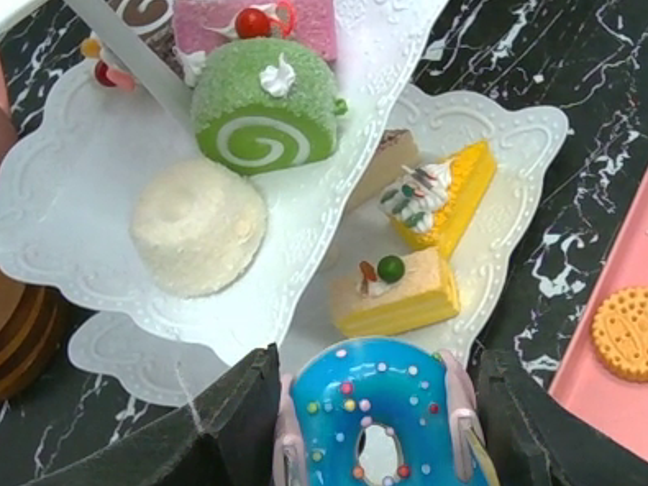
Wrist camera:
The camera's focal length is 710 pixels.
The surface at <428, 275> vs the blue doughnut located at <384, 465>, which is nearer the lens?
That's the blue doughnut located at <384, 465>.
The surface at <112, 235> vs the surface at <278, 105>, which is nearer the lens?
That's the surface at <278, 105>.
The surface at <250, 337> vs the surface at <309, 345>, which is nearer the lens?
That's the surface at <250, 337>.
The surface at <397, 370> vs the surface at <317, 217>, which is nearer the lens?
That's the surface at <397, 370>.
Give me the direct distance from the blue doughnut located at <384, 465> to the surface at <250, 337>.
Approximately 0.100 meters.
